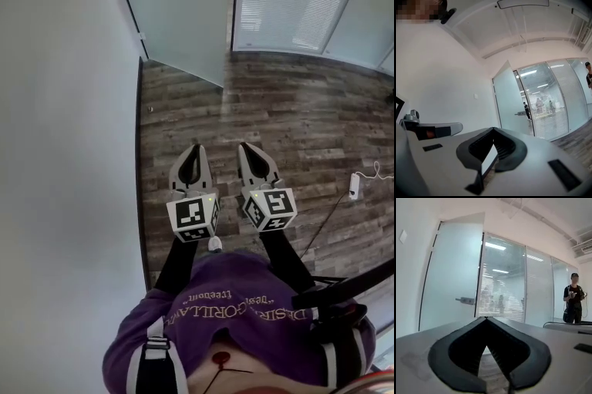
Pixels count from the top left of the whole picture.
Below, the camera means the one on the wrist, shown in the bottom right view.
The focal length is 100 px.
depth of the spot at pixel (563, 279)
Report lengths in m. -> 2.91
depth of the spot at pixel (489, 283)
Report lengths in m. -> 1.77
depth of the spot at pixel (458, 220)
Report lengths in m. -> 1.20
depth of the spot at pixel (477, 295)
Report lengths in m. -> 1.68
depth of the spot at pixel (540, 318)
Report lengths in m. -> 2.40
